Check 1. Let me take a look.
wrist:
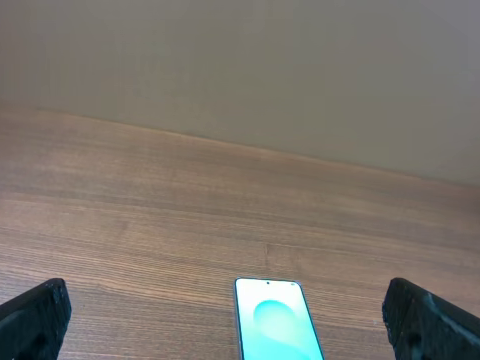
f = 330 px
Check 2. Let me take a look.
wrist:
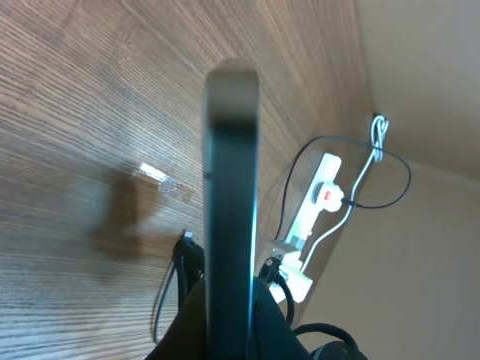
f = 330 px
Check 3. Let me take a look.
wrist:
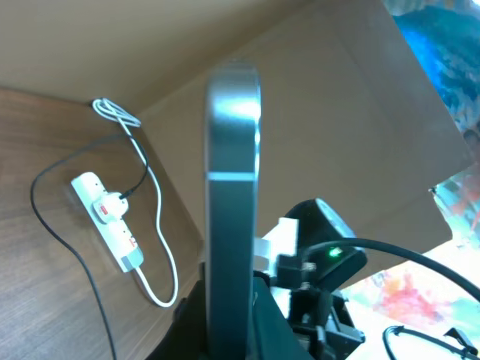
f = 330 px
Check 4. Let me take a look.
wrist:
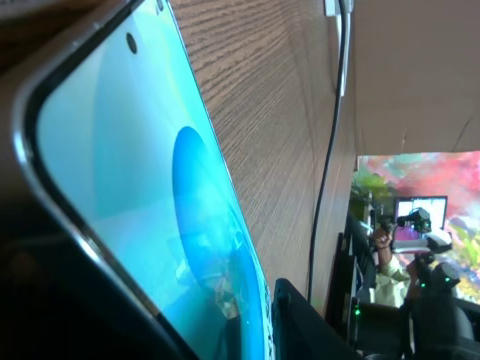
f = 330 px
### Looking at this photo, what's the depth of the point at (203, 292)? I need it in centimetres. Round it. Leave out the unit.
8

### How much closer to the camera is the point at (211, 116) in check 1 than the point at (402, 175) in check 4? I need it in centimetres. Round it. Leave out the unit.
172

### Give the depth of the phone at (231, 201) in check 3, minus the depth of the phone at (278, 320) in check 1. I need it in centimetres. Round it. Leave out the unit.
-24

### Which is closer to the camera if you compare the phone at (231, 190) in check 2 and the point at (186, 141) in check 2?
phone at (231, 190) in check 2

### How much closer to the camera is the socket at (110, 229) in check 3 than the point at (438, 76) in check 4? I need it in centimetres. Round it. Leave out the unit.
10

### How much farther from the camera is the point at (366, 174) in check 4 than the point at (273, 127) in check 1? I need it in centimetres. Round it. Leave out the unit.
178

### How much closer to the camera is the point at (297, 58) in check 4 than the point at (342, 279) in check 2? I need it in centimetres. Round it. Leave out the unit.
72

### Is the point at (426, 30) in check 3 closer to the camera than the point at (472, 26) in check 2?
no

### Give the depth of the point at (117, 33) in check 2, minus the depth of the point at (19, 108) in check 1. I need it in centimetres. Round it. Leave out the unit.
-34

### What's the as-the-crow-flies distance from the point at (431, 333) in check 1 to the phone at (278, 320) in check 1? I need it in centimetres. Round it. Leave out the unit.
24

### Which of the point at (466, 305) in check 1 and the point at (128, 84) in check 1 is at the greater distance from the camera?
point at (128, 84) in check 1

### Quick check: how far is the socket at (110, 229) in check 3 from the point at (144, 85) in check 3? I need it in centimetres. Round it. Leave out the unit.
44

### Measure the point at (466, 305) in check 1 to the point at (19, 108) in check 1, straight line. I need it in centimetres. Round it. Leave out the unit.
73

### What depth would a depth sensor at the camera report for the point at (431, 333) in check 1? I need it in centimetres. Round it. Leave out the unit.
8

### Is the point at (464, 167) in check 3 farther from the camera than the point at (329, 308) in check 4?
yes

